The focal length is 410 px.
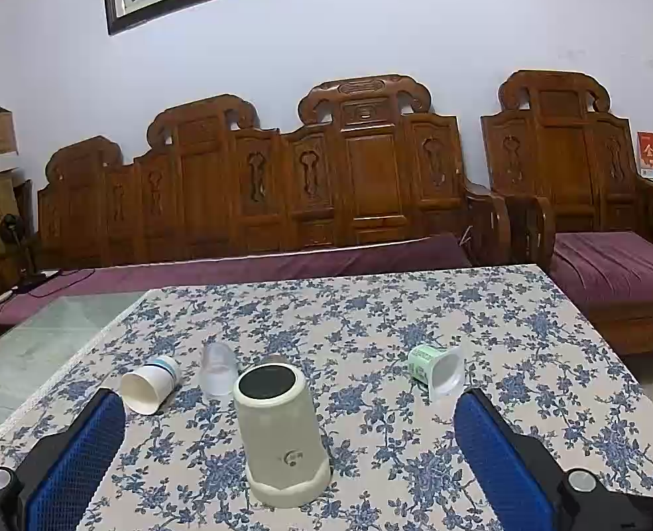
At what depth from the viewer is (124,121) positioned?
1703 mm

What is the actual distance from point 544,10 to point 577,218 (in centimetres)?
88.4

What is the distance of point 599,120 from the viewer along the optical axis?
1.341 m

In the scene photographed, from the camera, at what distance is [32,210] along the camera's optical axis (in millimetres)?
1908

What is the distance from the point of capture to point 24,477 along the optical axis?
62mm

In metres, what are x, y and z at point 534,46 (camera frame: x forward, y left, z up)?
(1.354, -0.875, 0.902)

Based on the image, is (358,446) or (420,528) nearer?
(420,528)

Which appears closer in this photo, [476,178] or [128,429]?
[128,429]

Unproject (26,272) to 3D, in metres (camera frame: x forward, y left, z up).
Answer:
(1.707, 1.547, -0.022)

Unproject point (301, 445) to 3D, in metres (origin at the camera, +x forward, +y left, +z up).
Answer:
(0.353, 0.021, -0.167)

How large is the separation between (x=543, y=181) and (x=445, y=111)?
477mm

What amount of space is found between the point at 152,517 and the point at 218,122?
1.568 metres

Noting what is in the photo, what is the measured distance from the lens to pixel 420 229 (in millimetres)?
1538

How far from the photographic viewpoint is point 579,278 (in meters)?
0.962

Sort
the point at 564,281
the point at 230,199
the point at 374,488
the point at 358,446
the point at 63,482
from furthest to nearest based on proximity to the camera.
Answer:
the point at 230,199
the point at 564,281
the point at 358,446
the point at 374,488
the point at 63,482

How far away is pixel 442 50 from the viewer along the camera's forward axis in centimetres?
143.0

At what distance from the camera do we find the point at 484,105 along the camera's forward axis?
147.0cm

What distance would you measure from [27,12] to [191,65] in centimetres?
126.5

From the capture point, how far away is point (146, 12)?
150.8 cm

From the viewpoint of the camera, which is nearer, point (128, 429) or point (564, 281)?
point (128, 429)

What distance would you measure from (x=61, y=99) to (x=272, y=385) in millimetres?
2147

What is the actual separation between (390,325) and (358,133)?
1038 millimetres

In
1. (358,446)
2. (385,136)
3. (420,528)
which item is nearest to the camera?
(420,528)
